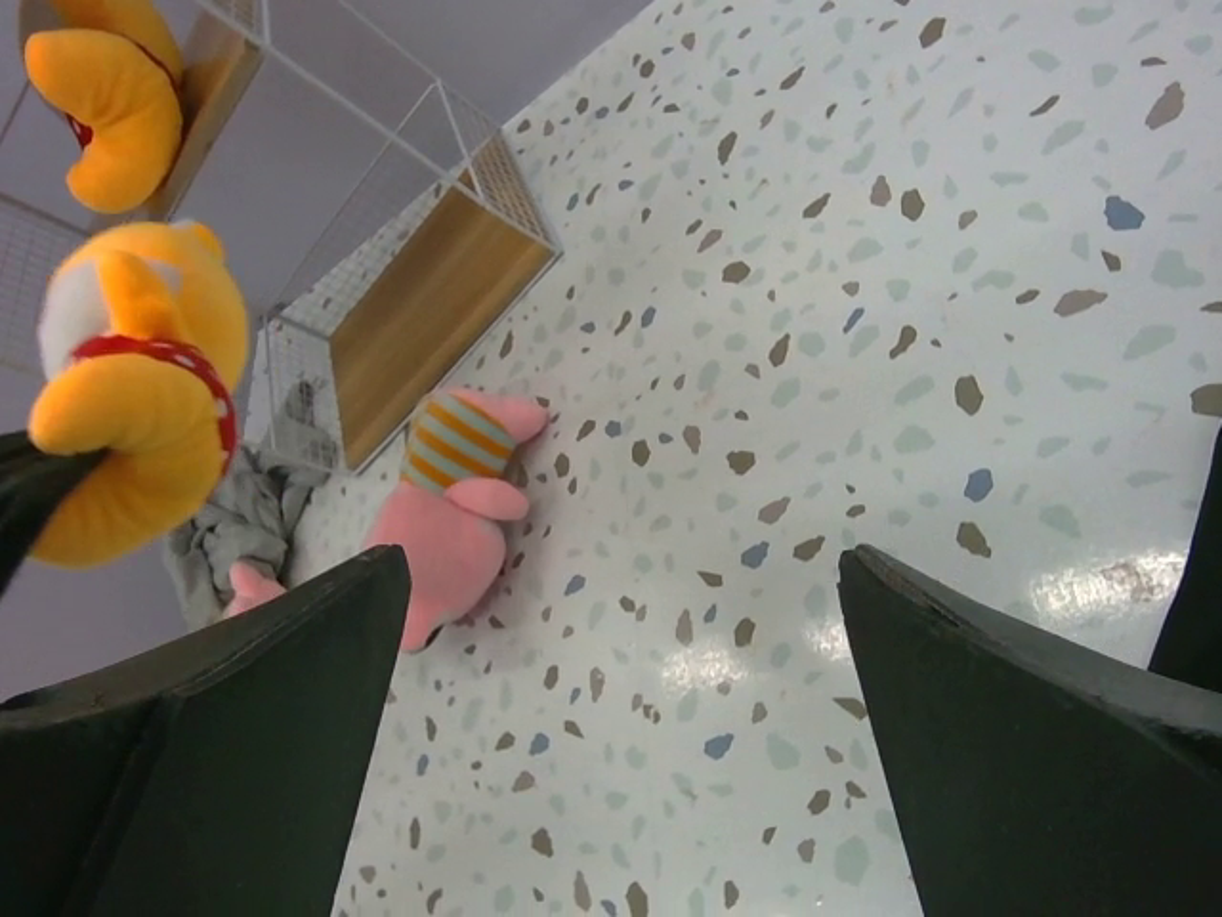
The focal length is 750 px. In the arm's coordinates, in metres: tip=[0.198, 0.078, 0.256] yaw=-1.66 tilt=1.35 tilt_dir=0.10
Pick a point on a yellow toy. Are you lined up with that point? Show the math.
Yellow toy: pixel (107, 67)
Where the gripper would land, going straight down: (991, 682)
Gap right in the picture ≈ -0.308 m
Gap up in the picture ≈ 0.320 m
Picture right, in the arm's axes = (cos(yaw), sin(yaw)) = (cos(-1.66), sin(-1.66)) = (-0.089, -0.996)
Picture up, in the arm's axes = (-sin(yaw), cos(yaw)) = (0.996, -0.089)
Move = gap right × picture right + gap up × picture up = -0.308 × (-0.089, -0.996) + 0.320 × (0.996, -0.089) = (0.346, 0.278) m
Target = tip + move = (0.198, 0.078) + (0.346, 0.278) = (0.544, 0.356) m
Length of the move = √(0.346² + 0.278²) = 0.444 m
Lined up (within 0.02 m)? 0.444 ≥ 0.02, so no
